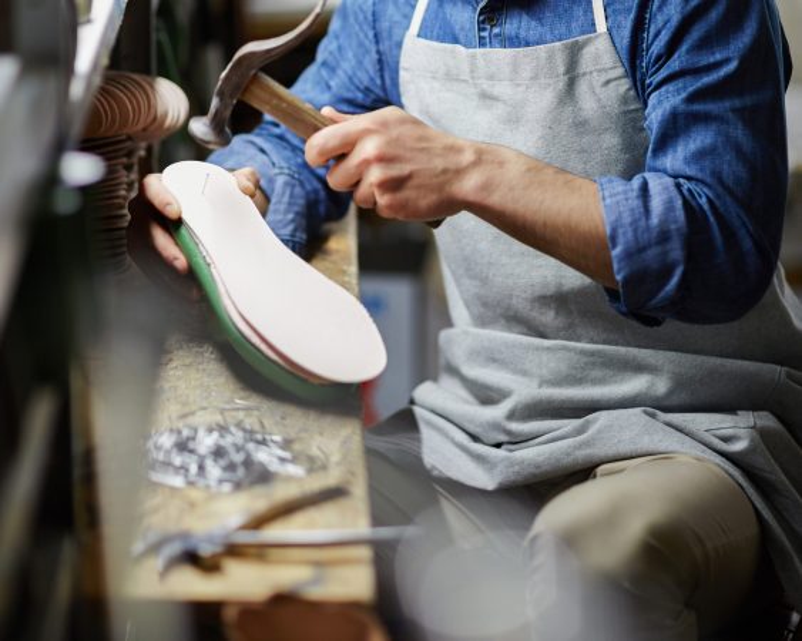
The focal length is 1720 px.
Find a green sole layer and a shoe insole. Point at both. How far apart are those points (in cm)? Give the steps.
Green sole layer: pixel (242, 341), depth: about 152.4 cm
Shoe insole: pixel (274, 281), depth: about 157.9 cm
Gap in the image plane: about 5.9 cm
Depth gap = 157.9 - 152.4 = 5.5 cm
Distance = sqrt(gap in the image plane^2 + depth gap^2) = sqrt(5.9^2 + 5.5^2) = 8.1 cm
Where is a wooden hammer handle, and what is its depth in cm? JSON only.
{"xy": [288, 110], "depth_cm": 166.7}
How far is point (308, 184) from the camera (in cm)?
189.9
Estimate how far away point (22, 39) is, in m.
1.314
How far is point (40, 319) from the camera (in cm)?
131.8
